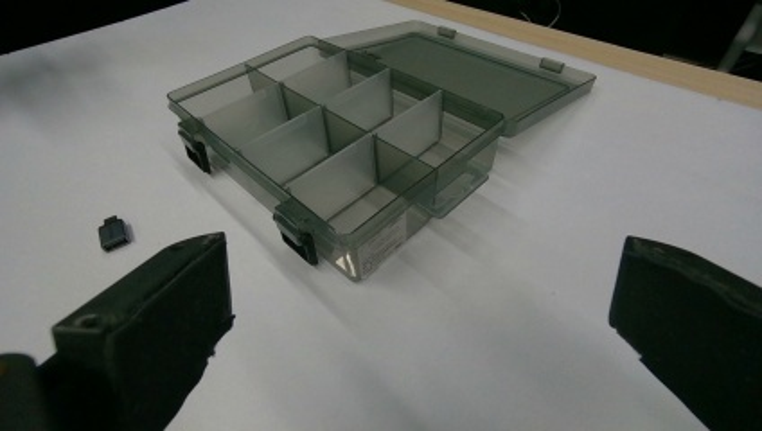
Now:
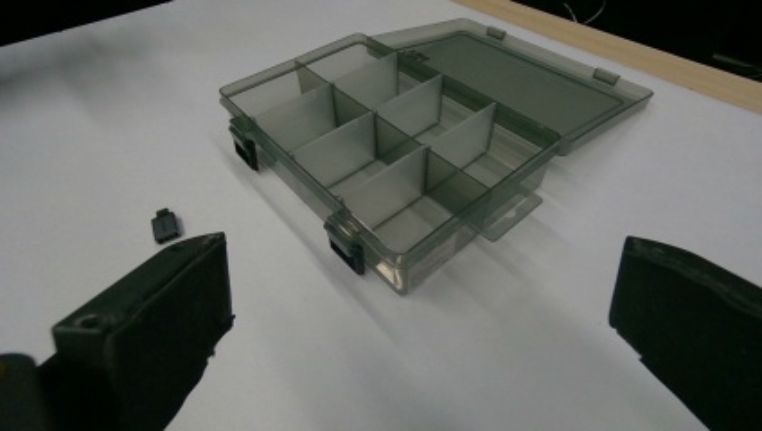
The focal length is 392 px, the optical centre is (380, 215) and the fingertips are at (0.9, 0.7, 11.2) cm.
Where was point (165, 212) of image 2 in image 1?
[113, 220]
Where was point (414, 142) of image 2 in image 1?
[361, 131]
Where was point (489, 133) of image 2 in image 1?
[440, 122]
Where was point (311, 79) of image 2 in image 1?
[260, 81]
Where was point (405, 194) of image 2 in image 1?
[357, 184]
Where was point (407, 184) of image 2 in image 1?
[357, 173]
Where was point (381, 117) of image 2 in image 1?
[330, 110]
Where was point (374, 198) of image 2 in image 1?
[324, 188]
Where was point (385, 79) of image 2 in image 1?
[335, 77]
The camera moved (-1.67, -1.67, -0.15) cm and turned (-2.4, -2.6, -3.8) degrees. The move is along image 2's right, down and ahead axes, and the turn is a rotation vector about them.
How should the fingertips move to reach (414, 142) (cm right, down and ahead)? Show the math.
In image 1: (361, 131)
Lens distortion: small
With the camera's turn undone = (361, 131) rotated by (2.4, 2.6, 3.8) degrees = (385, 113)
Shift in x = 385 − 414 = -29 px
Pixels from centre = 385 − 380 = 5 px
Depth = (focal length × move right − pixels from centre × move ahead) ÷ shift = (392 × (-1.67) − 5 × (-0.15)) ÷ (-29) = (-654.64 − (-0.75)) ÷ (-29) = -653.89 ÷ (-29) = 22.5 cm
Right of the camera = (x − centre x) × depth ÷ focal length = (414 − 380) × 22.5 ÷ 392 = 2.0 cm
Down from the camera = (y − centre y) × depth ÷ focal length = (142 − 215) × 22.5 ÷ 392 = -4.2 cm
Offset = (right, down, depth) − fingertips = (2.0, -4.2, 22.5) − (0.9, 0.7, 11.2) = (1.1, -4.9, 11.3) cm
Between the fingers? no
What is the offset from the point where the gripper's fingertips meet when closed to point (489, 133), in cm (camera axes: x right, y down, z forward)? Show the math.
In image 1: (440, 122)
Lens distortion: small
With the camera's turn undone = (440, 122) rotated by (2.4, 2.6, 3.8) degrees = (466, 108)
Shift in y = 108 − 133 = -25 px
Pixels from centre = 108 − 215 = -107 px
Depth = (focal length × move down − pixels from centre × move ahead) ÷ shift = (392 × (-1.67) − (-107) × (-0.15)) ÷ (-25) = (-654.64 − 16.05) ÷ (-25) = -670.69 ÷ (-25) = 26.8 cm
Right of the camera = (x − centre x) × depth ÷ focal length = (489 − 380) × 26.8 ÷ 392 = 7.5 cm
Down from the camera = (y − centre y) × depth ÷ focal length = (133 − 215) × 26.8 ÷ 392 = -5.6 cm
Offset = (right, down, depth) − fingertips = (7.5, -5.6, 26.8) − (0.9, 0.7, 11.2) = (6.6, -6.3, 15.6) cm
Between the fingers? no
